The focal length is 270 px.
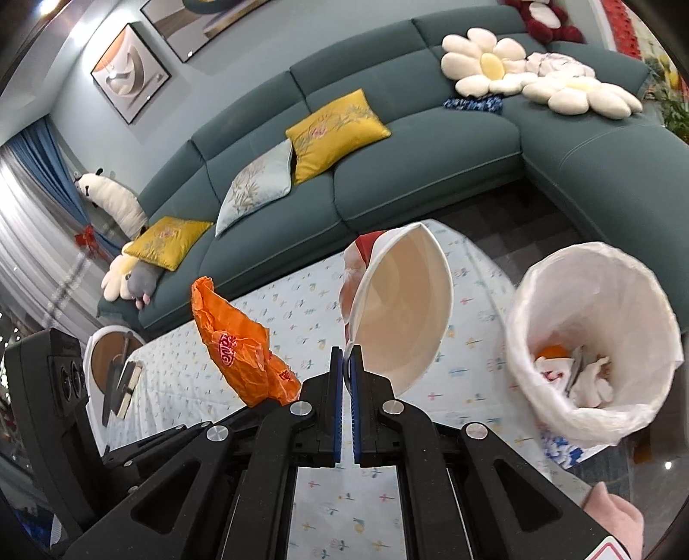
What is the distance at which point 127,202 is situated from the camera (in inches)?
59.42

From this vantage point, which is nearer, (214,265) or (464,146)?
(464,146)

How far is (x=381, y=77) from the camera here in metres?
1.03

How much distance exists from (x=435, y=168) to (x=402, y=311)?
2.469 ft

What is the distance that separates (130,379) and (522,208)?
1644mm

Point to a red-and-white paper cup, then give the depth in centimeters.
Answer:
(401, 310), 15.5 centimeters

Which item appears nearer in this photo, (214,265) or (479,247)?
(479,247)

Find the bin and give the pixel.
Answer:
[591, 345]

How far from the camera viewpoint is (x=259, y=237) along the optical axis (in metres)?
0.97

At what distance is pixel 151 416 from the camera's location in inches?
19.98

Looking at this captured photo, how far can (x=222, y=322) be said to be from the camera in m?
0.13

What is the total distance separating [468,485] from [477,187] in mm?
948

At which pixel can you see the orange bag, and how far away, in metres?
(241, 345), 0.130 metres

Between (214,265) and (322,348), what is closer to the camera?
(322,348)

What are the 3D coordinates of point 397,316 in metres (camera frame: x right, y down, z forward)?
(0.032, 0.021, 0.156)

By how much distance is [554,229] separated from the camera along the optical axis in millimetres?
780

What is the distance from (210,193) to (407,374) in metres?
1.61

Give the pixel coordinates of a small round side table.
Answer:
[112, 353]

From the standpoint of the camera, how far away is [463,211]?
1.07 m

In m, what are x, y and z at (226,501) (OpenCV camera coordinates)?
(-0.033, 0.060, 0.048)

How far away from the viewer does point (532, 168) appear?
0.64 metres
